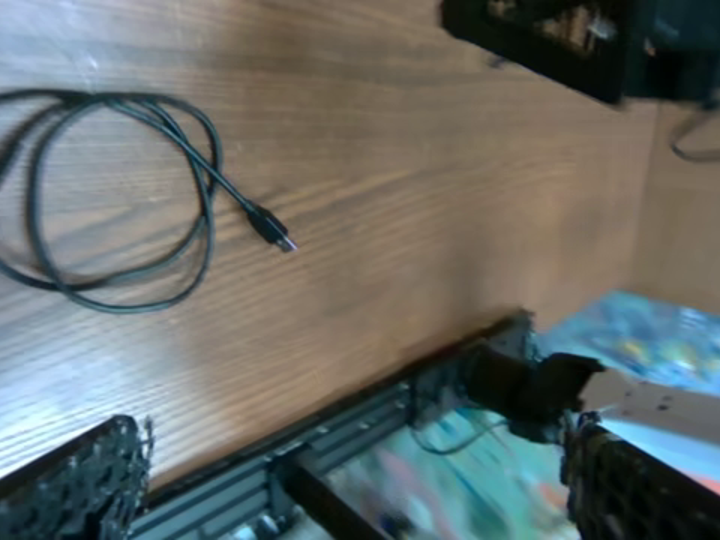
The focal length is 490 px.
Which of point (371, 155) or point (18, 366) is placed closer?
point (18, 366)

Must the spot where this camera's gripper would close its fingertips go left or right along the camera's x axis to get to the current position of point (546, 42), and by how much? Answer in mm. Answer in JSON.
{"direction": "right", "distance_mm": 68}

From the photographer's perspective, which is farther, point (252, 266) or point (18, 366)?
point (252, 266)

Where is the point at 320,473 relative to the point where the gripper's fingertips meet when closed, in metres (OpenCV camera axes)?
(-0.035, 0.147, 0.337)

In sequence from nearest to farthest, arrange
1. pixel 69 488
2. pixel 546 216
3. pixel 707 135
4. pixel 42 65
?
pixel 69 488 → pixel 42 65 → pixel 546 216 → pixel 707 135

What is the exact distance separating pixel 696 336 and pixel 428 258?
2.295 feet

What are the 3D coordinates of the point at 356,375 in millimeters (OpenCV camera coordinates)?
(-4, 101, 468)

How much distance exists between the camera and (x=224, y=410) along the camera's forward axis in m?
0.37

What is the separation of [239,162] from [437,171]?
0.22m

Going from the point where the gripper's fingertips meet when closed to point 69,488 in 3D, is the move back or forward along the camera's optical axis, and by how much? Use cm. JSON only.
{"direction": "back", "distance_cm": 2.2}

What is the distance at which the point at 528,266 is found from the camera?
0.65 metres

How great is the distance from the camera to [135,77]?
0.914 ft

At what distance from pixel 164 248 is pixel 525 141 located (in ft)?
1.44

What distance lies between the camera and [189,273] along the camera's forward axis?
12.96 inches

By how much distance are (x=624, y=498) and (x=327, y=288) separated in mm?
348

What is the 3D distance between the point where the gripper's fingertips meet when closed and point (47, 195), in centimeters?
24.9

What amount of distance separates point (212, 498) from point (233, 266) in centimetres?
17.5

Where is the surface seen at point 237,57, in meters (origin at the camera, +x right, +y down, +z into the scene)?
(-0.080, -0.138, 0.317)

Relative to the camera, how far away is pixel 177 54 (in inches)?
11.46

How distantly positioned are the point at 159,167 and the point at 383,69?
20.3 centimetres

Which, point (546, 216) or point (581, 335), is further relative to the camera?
point (581, 335)

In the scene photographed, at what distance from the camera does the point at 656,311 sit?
3.073 ft

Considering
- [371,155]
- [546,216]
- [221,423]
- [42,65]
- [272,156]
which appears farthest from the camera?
[546,216]

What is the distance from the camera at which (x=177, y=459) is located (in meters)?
0.36

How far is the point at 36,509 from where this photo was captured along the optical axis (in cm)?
6.6

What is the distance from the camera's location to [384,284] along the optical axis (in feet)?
1.53

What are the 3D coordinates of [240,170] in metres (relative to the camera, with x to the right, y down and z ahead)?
(-0.082, -0.069, 0.337)
